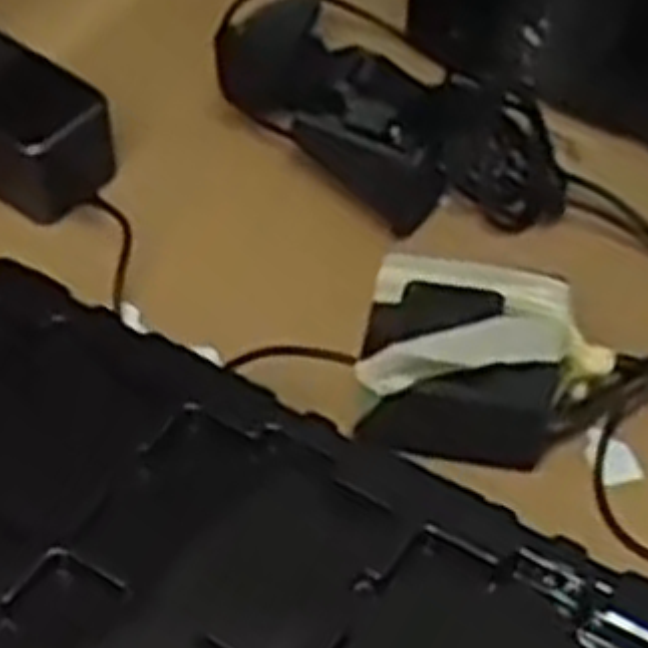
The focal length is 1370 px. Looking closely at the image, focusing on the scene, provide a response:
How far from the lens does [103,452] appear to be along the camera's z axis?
51.3 cm

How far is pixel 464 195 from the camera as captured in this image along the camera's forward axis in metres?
0.647

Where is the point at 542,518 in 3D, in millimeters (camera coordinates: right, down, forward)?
(86, 77, 544)

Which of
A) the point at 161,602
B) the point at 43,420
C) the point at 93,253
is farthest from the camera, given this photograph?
the point at 93,253

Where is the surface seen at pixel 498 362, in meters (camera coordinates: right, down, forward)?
(0.066, 0.015, 0.531)

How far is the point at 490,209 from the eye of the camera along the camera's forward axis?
648 mm

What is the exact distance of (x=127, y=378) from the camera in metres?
0.537

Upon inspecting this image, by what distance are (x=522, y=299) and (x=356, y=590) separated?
0.473 ft

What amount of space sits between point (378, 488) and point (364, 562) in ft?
0.103

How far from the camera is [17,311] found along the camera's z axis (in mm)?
557

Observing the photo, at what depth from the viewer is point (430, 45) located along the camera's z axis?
713 millimetres

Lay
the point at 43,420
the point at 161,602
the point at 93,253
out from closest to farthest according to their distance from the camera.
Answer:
the point at 161,602, the point at 43,420, the point at 93,253

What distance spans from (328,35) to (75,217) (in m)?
0.175

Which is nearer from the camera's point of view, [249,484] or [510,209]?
[249,484]

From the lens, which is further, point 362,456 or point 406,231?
point 406,231

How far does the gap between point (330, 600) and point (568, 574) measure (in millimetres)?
84

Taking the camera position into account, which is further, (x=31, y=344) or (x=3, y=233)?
(x=3, y=233)

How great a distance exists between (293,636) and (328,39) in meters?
0.364

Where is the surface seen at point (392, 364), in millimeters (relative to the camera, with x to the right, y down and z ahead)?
(26, 16, 534)

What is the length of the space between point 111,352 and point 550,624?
0.201 meters

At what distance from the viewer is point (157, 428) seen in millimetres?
520

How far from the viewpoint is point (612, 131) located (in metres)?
0.684

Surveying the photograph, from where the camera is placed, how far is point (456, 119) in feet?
2.158
